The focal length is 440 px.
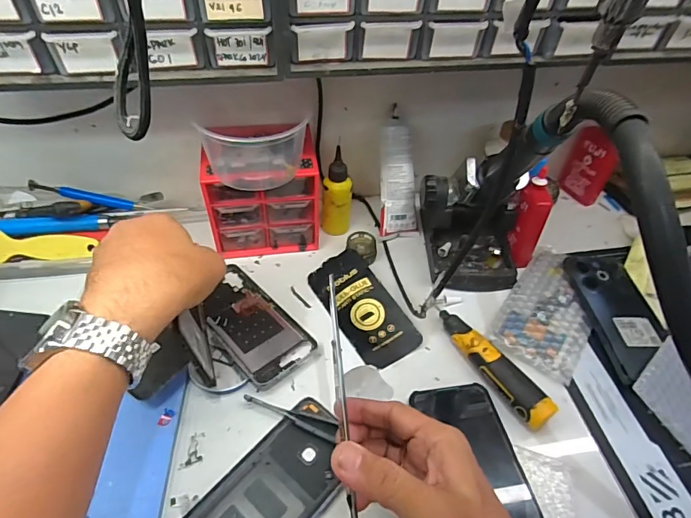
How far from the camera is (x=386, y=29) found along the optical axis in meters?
0.360

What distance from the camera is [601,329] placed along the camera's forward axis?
0.481 m

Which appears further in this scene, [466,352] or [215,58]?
[466,352]

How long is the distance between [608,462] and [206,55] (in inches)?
19.32

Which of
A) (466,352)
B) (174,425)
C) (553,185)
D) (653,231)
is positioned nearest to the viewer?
(653,231)

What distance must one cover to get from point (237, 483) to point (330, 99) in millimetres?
411

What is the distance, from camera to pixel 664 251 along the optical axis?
23.2 centimetres

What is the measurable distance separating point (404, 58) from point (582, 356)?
13.83 inches

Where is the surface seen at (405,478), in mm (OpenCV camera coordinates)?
(32, 118, 238)

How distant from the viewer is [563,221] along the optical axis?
670 mm

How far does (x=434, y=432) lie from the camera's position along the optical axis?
28.9cm

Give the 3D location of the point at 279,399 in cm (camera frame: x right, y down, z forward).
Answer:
(-6.2, 13.3, 41.7)

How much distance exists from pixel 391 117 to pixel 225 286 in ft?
0.937

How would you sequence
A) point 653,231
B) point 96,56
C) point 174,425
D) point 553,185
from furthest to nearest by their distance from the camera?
point 553,185, point 174,425, point 96,56, point 653,231

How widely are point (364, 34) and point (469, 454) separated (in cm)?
32.2

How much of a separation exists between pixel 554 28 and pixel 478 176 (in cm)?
14.6

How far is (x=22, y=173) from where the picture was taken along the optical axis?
1.716 feet

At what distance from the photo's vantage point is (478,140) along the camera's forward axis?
59.2cm

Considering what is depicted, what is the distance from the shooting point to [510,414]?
420 mm

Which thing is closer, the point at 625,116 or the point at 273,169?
the point at 625,116

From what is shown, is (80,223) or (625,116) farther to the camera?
(80,223)

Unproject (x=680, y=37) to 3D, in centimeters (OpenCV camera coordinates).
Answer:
(31.7, -21.0, 41.8)

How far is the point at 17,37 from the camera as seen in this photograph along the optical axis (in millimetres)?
317
